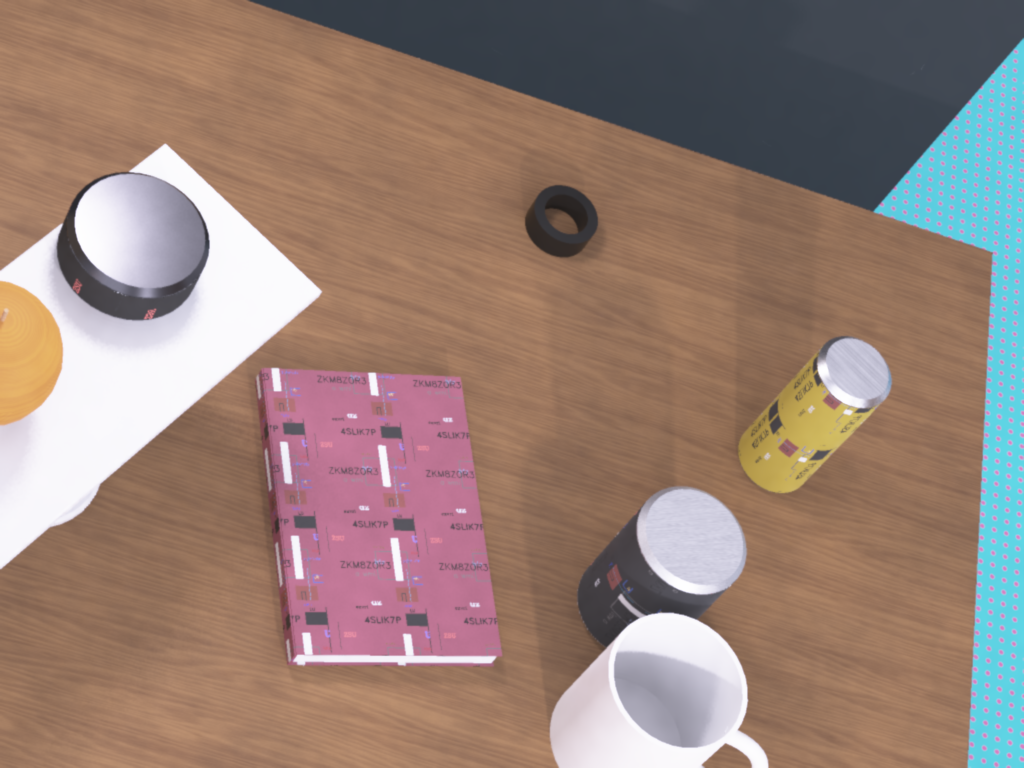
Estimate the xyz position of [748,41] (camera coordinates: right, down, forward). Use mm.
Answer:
(188, -272, 2291)

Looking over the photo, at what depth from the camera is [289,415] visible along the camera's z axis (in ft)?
6.048

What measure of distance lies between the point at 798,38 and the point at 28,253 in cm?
81.0

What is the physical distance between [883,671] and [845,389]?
0.670 ft

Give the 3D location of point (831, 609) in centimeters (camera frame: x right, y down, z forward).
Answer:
(21.5, 15.1, 194.0)

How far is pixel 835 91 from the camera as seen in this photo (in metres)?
2.329

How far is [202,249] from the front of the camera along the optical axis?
1682mm

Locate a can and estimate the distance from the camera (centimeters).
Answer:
(133, 246), 166.7 centimeters

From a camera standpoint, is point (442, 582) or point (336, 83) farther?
point (336, 83)

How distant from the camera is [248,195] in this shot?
193.4cm

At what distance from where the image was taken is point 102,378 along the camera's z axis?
1.659 m

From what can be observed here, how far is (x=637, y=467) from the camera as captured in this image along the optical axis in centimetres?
194.0

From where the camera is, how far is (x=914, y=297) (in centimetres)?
209.7

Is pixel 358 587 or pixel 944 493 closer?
pixel 358 587

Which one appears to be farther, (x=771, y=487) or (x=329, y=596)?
(x=771, y=487)

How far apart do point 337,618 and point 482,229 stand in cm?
33.5

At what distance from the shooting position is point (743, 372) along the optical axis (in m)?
2.009

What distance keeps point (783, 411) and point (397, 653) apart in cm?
31.5
